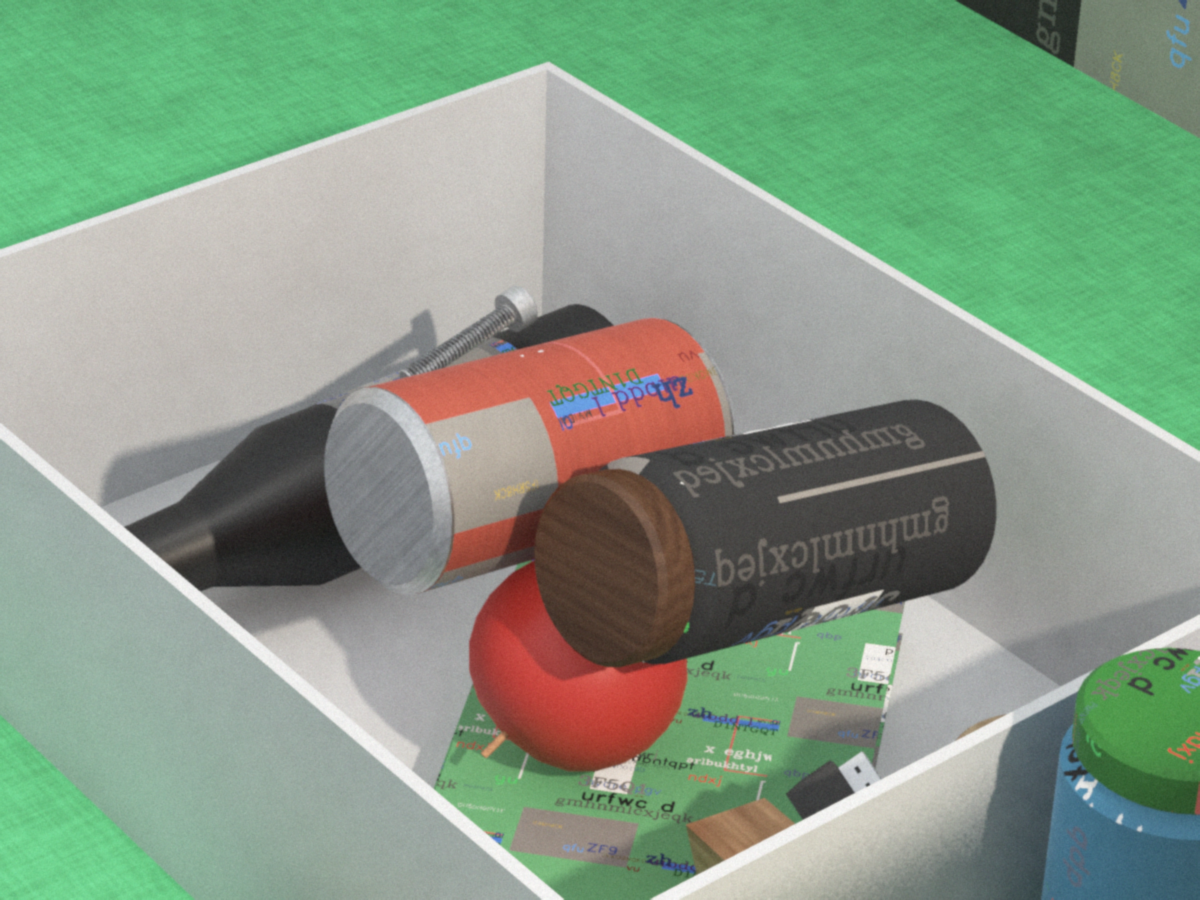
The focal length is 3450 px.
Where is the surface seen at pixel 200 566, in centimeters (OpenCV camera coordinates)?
(-13.6, 4.0, 117.7)

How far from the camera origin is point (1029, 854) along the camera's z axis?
101.6cm

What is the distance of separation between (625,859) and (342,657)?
158 millimetres

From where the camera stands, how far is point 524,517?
106.7 centimetres

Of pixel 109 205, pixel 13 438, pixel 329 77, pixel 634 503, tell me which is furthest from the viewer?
pixel 329 77

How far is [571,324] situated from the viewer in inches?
49.73

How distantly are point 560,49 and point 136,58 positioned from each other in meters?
0.193

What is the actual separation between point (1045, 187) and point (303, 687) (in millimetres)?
603

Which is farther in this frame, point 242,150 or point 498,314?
point 242,150

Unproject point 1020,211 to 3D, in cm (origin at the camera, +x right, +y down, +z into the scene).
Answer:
(17.9, -10.2, 147.1)

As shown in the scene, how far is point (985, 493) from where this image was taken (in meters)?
1.103

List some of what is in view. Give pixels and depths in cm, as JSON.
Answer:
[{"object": "jar", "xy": [763, 533], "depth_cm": 103.7}, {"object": "bolt", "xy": [507, 314], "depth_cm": 124.0}]

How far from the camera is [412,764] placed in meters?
1.142

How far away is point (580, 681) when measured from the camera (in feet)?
3.509

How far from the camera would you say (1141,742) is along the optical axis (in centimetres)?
93.1

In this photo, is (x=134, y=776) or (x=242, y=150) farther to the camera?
(x=242, y=150)

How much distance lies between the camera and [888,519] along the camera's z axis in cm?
107.3

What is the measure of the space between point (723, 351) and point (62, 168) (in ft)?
1.156
